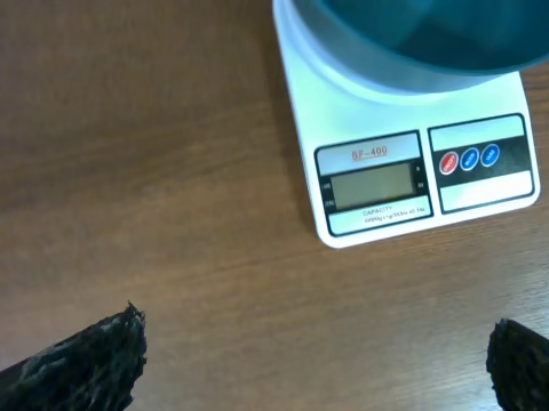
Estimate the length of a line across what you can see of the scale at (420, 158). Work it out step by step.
Real size ≈ 15.2 cm
Edge pixels: (296, 126), (521, 82)
Size in the image = √((521 - 296)² + (126 - 82)²) = 229 px
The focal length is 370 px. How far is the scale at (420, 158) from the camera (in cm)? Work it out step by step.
Depth = focal length × real size / size in the image = 370 × 15.2 / 229 = 24.6 cm
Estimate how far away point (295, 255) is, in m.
0.238
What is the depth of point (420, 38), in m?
0.219
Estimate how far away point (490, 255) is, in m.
0.253
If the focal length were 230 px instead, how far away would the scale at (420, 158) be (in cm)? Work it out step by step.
Depth = focal length × real size / size in the image = 230 × 15.2 / 229 = 15.3 cm
